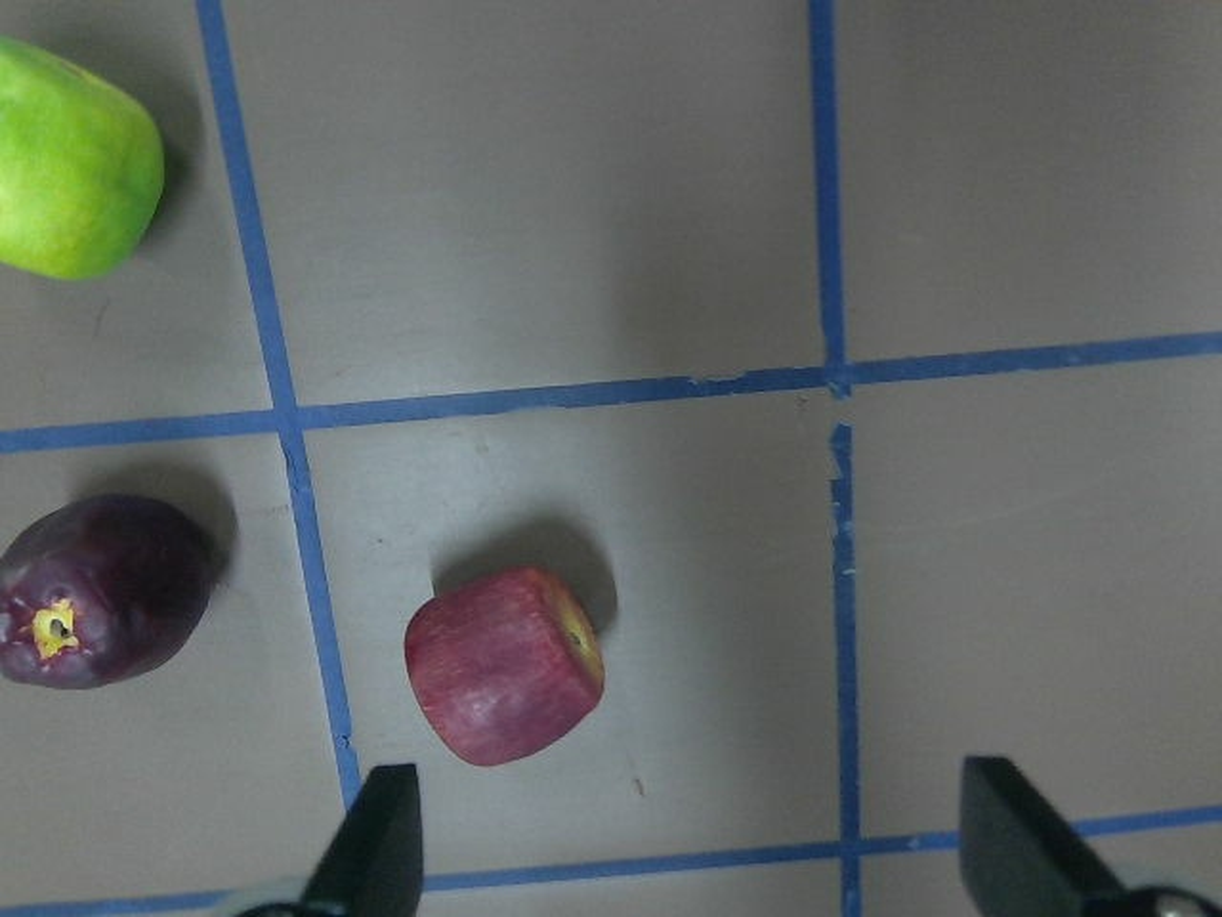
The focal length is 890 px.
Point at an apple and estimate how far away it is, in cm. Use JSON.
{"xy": [503, 654], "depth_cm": 34.4}
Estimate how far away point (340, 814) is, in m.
0.44
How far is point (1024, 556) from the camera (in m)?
0.41
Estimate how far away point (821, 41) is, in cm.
35.3
